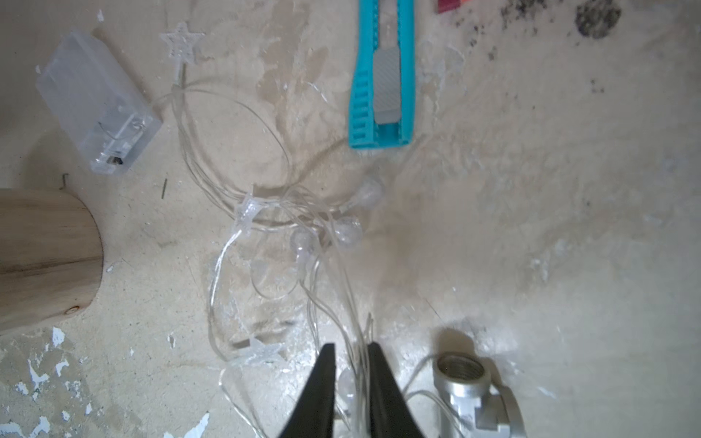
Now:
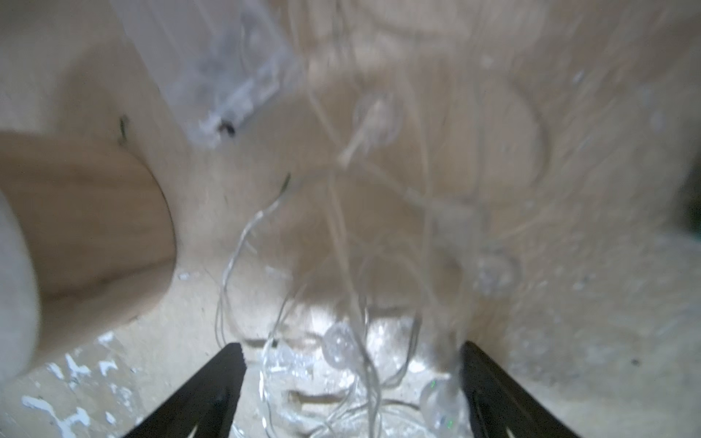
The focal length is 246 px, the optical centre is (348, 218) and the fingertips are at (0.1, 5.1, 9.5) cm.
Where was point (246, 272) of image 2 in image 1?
[147, 251]
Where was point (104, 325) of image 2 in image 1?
[46, 300]
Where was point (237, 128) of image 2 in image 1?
[123, 159]
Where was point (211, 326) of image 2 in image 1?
[131, 300]
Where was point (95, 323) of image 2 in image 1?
[38, 294]
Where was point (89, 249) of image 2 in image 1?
[32, 244]
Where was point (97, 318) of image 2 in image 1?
[40, 293]
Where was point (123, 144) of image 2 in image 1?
[62, 189]
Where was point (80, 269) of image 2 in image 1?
[26, 254]
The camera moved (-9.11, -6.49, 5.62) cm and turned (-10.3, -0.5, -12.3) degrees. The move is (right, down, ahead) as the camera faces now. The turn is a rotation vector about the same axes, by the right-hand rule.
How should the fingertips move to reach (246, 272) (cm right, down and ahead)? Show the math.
Match in image 1: (147, 251)
Lens distortion: small
Without the rotation = (147, 251) rotated by (10.3, 0.5, 12.3) degrees = (151, 164)
Disparity in y = 164 - 272 = -108 px
Pixels from centre = 164 - 218 = -54 px
Depth = (focal length * move down - pixels from centre * move ahead) / disparity = (246 * (-6.49) - (-54) * 5.62) / (-108) = (-1596.54 - (-303.48)) / (-108) = -1293.06 / (-108) = 12.0 cm
Right of the camera = (x - centre x) * depth / focal length = (246 - 348) * 12.0 / 246 = -5.0 cm
Down from the camera = (y - centre y) * depth / focal length = (272 - 218) * 12.0 / 246 = 2.6 cm
Offset = (right, down, depth) - fingertips = (-5.0, 2.6, 12.0) - (0.1, 5.1, 9.5) = (-5.1, -2.5, 2.5) cm
Between the fingers? no
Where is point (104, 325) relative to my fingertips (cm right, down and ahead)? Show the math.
Match in image 1: (46, 300)
Lens distortion: small
Without the rotation = (46, 300) rotated by (10.3, 0.5, 12.3) degrees = (51, 190)
Disparity in y = 190 - 325 = -135 px
Pixels from centre = 190 - 218 = -28 px
Depth = (focal length * move down - pixels from centre * move ahead) / disparity = (246 * (-6.49) - (-28) * 5.62) / (-135) = (-1596.54 - (-157.36)) / (-135) = -1439.18 / (-135) = 10.7 cm
Right of the camera ~ -10.7 cm
Down from the camera ~ 4.4 cm
Offset = (right, down, depth) - fingertips = (-10.7, 4.4, 10.7) - (0.1, 5.1, 9.5) = (-10.8, -0.7, 1.2) cm
Between the fingers? no
